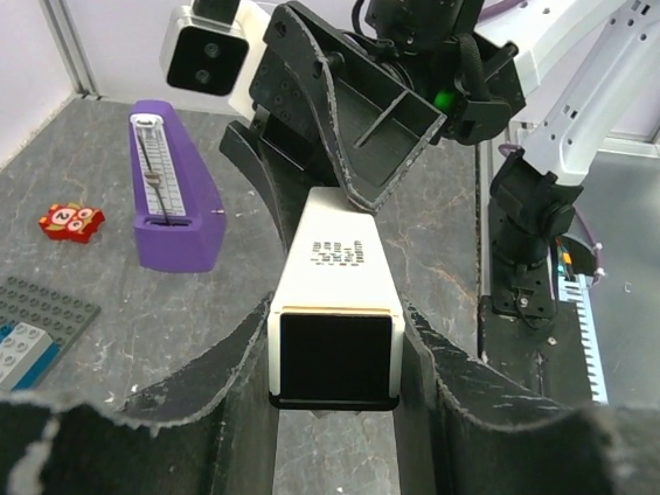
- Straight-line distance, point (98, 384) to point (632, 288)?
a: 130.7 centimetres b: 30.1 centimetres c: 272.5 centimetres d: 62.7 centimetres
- d
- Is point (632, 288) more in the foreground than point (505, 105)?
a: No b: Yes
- a
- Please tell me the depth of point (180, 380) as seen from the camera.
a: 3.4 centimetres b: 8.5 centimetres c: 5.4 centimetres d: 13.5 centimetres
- b
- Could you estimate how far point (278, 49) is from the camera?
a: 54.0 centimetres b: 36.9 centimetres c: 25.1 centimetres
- c
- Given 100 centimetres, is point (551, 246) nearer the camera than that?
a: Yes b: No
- a
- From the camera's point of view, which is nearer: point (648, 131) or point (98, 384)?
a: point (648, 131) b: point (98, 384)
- b
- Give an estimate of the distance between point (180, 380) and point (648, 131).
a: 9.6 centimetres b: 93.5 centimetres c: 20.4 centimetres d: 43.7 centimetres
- b
